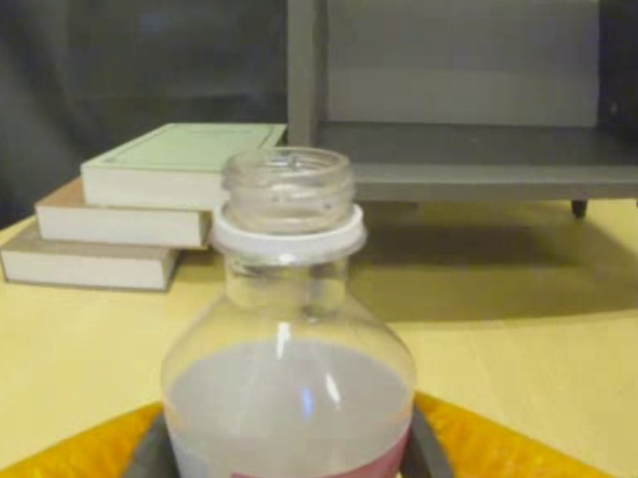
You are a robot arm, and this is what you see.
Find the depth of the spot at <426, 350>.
16.1 inches
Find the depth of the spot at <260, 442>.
4.2 inches
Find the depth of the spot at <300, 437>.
4.2 inches
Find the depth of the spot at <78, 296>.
18.5 inches
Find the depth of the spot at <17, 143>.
33.1 inches
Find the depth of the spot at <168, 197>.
19.3 inches
